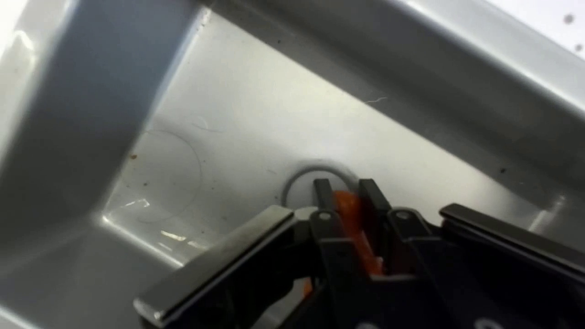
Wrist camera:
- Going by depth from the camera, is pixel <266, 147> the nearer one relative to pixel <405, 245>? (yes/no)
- No
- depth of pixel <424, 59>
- 0.134m
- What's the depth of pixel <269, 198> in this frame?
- 0.194m
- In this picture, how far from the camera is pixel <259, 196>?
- 0.194m
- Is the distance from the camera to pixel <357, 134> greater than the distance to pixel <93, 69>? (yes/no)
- Yes
